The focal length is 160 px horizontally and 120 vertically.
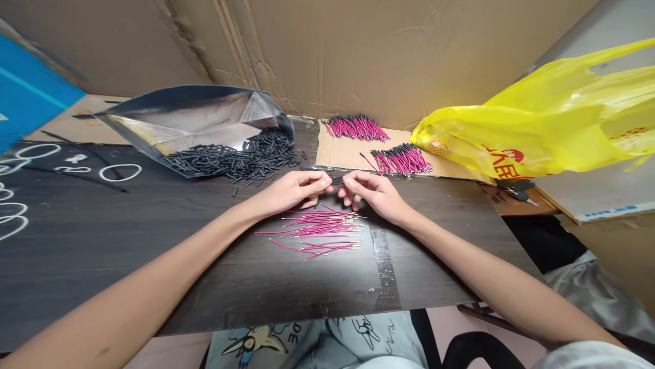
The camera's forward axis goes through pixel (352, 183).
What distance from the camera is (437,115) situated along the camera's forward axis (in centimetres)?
38.7

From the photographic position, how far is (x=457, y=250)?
21.3 centimetres

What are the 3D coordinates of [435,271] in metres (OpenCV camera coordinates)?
(0.123, 0.174, 0.240)

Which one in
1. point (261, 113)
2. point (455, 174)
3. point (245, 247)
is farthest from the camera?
point (455, 174)

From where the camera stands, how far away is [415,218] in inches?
9.00

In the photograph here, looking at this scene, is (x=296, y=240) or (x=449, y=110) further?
(x=449, y=110)

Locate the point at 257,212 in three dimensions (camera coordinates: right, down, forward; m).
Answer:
(-0.116, 0.047, 0.198)

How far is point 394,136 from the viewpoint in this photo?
1.436 ft

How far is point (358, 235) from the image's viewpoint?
0.835 ft

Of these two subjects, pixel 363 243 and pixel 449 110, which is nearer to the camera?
pixel 363 243

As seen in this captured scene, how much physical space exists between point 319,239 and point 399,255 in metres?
0.126

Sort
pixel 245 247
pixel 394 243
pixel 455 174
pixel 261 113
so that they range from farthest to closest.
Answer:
pixel 455 174 > pixel 261 113 > pixel 394 243 > pixel 245 247

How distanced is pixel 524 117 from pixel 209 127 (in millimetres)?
495

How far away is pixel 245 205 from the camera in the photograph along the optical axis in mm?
201

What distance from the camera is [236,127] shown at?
315 mm

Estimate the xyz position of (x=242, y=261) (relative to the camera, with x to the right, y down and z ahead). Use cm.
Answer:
(-14.3, 13.5, 21.0)

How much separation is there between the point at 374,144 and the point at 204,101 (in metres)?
0.326

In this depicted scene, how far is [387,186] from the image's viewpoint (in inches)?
9.44

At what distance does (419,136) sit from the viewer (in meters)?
0.427

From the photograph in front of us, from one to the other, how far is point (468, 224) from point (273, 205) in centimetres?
33.4

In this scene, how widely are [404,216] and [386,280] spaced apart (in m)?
0.117

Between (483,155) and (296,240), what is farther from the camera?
(483,155)

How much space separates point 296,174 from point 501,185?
1.593 feet
